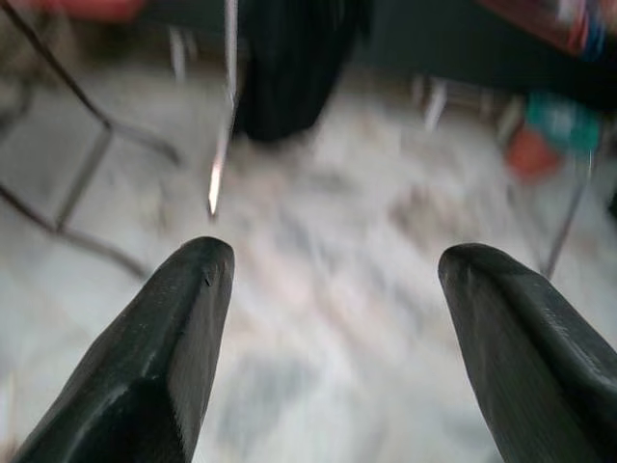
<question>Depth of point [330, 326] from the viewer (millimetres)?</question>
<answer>926</answer>
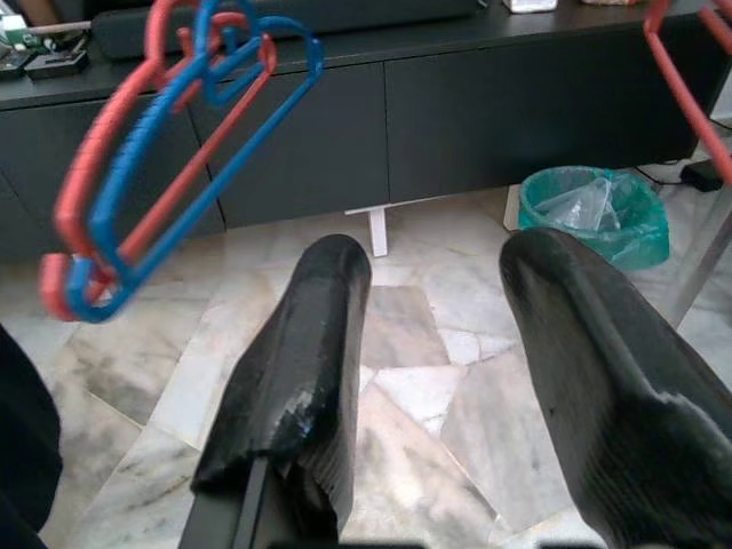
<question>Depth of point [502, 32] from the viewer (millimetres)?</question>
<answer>853</answer>
